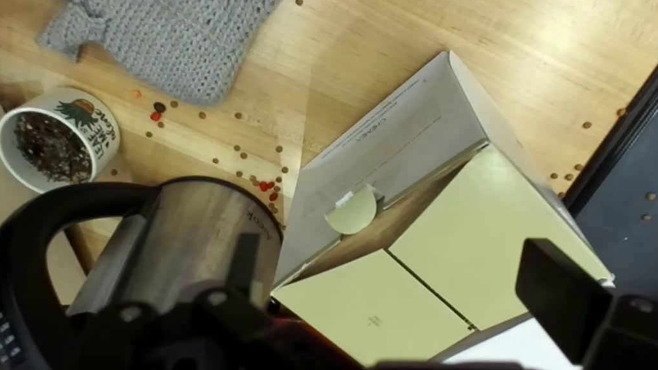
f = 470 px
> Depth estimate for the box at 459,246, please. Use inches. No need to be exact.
10 inches
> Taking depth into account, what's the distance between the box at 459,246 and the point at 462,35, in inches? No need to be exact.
7 inches
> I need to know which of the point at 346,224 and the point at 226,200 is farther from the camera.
the point at 226,200
